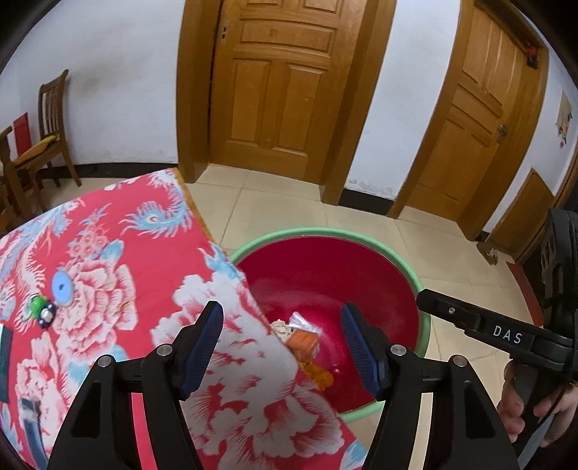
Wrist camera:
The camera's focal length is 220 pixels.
What is the direct line distance between the spot at pixel (426, 207) and the spot at pixel (210, 242)? Measure in cm. 178.0
Find the distance between the spot at pixel (197, 185) and the camera. Measure in cm. 124.9
Depth estimate for the spot at pixel (383, 164), please. Measure in cm. 110.5
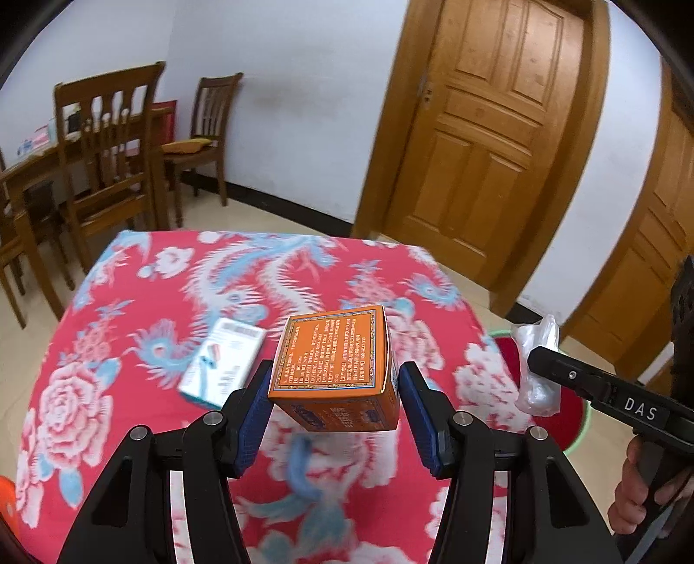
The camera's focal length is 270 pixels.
What is the direct line distance between the spot at pixel (228, 335) and the spot at pixel (399, 155)? Measure in cm. 139.8
Find the distance between the spot at pixel (399, 155) and the camera. Measure in cm. 129.4
Depth estimate for the spot at pixel (370, 171), please. Measure in cm. 122.5
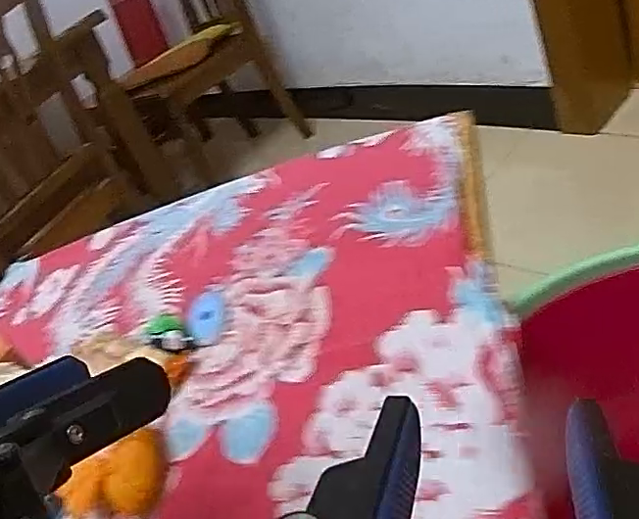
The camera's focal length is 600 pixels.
What is the direct line distance between the spot at pixel (377, 275) and the spot at pixel (35, 158)? Measure in cm. 109.1
Find the distance between the spot at pixel (517, 135) and the camera. Measure in cm. 147.7
Depth estimate for the spot at pixel (263, 125), please. Measure in cm. 230.0
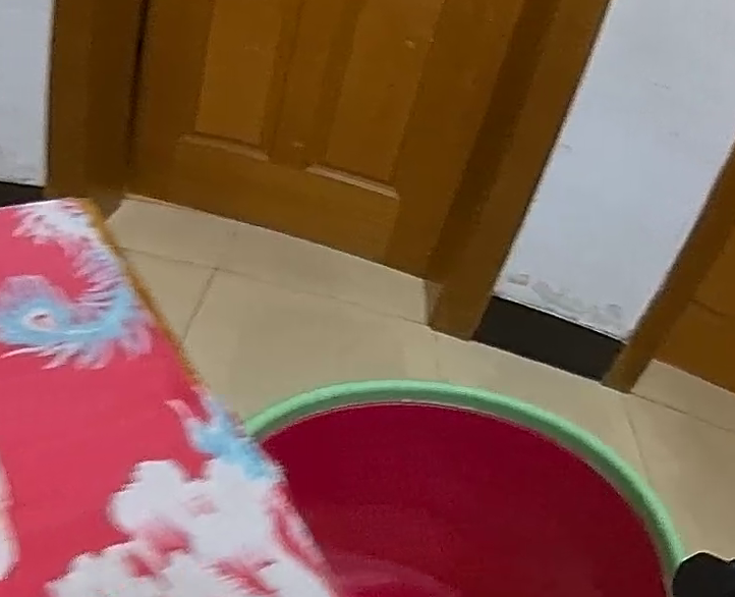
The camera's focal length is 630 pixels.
What is the direct line distance between the spot at pixel (506, 582) and the spot at pixel (658, 307)? Measure in cm. 112.6
Find the distance between the spot at pixel (506, 582) and the camera. Measure in cm. 38.0
Depth estimate for the spot at pixel (532, 496), please. Measure in cm. 35.1
